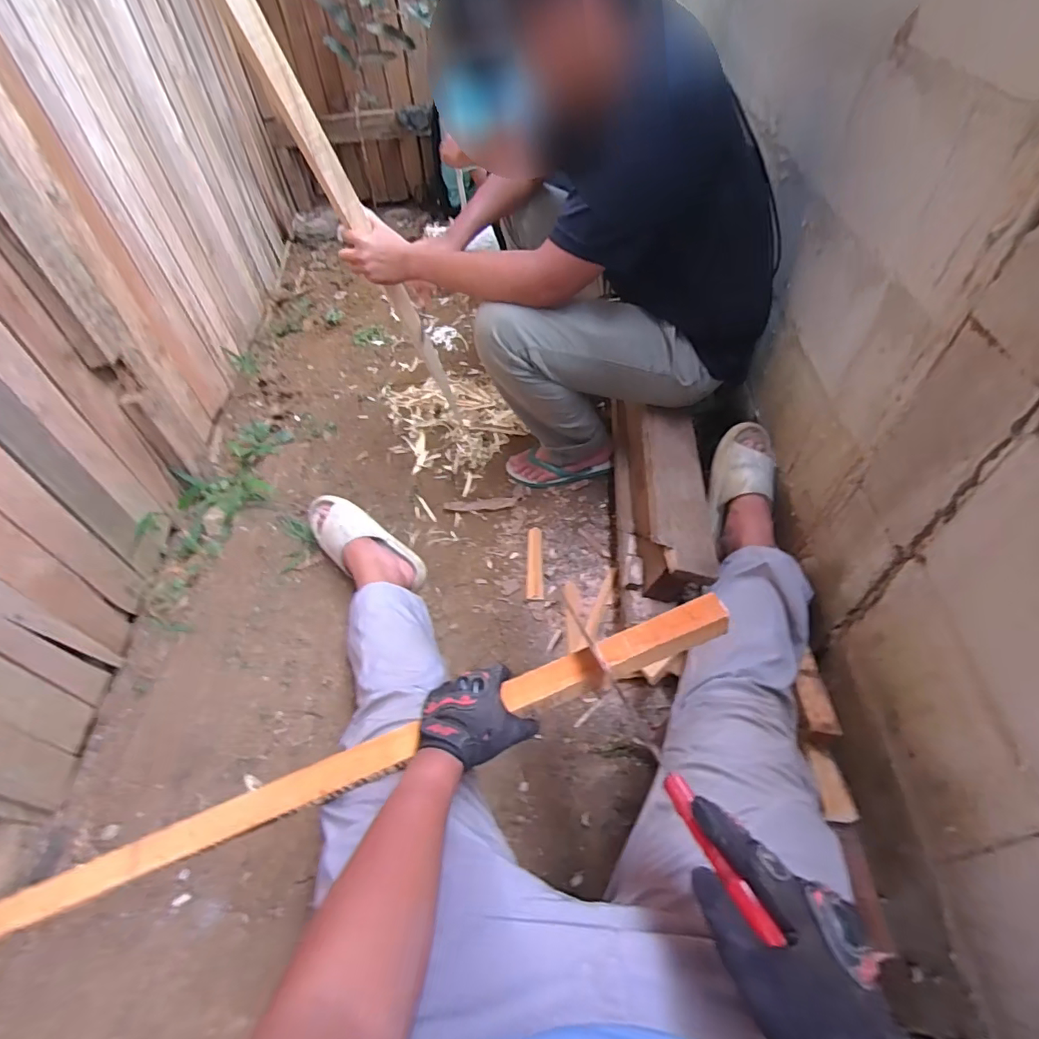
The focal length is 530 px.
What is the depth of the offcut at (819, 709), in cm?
83.5
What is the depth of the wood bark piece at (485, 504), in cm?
126.6
